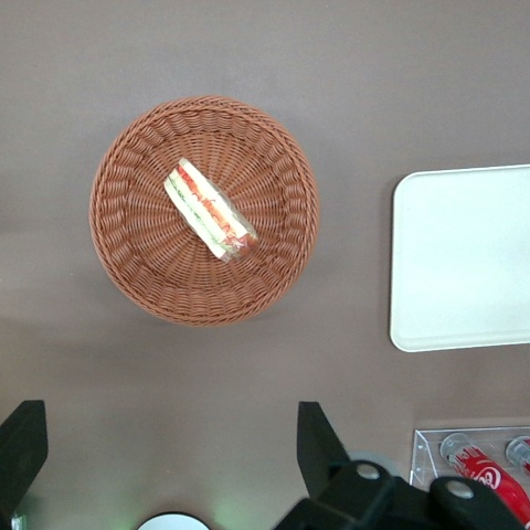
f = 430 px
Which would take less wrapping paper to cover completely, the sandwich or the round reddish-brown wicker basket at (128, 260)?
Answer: The sandwich.
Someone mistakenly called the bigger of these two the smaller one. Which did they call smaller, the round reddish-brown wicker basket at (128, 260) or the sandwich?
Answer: The round reddish-brown wicker basket.
